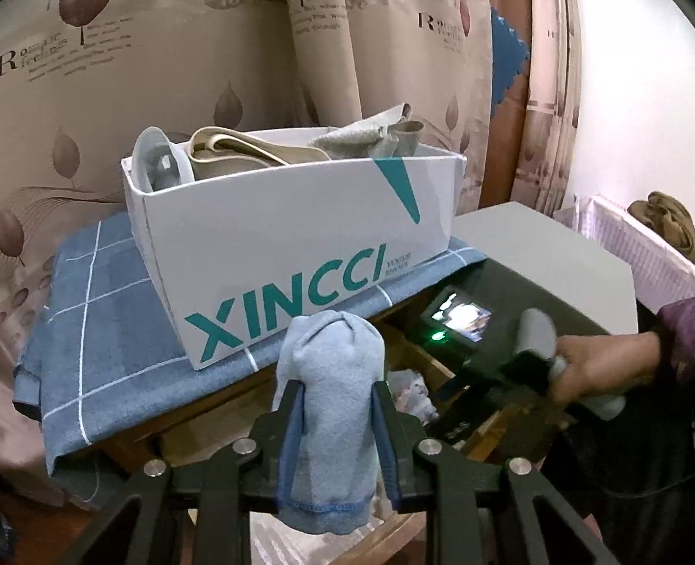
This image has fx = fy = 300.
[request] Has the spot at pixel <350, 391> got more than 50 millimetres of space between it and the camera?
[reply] Yes
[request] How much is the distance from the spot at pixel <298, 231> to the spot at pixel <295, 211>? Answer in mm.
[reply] Approximately 14 millimetres
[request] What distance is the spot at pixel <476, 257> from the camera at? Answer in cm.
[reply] Approximately 34.8 centimetres
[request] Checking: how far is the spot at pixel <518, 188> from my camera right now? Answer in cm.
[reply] Approximately 142.6 centimetres
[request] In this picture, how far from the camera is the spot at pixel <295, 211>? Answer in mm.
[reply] Approximately 167 millimetres
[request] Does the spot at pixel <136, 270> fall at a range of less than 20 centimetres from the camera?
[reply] No
